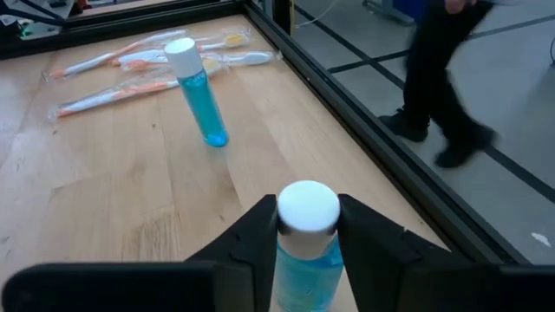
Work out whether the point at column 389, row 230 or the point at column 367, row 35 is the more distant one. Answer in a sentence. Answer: The farther one is the point at column 367, row 35.
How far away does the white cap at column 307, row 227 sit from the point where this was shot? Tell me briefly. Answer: About 9.0 centimeters from the camera.
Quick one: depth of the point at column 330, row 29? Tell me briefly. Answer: Around 238.4 centimeters.
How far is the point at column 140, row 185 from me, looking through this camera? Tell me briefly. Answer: About 22.1 centimeters.
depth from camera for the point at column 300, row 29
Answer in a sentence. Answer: It's roughly 240.6 centimeters from the lens.
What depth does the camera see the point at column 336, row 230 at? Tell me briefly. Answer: Looks like 9.7 centimeters.
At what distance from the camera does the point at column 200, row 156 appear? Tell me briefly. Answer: Depth: 24.0 centimeters.
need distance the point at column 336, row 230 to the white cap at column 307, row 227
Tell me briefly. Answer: Looks like 1.3 centimeters.
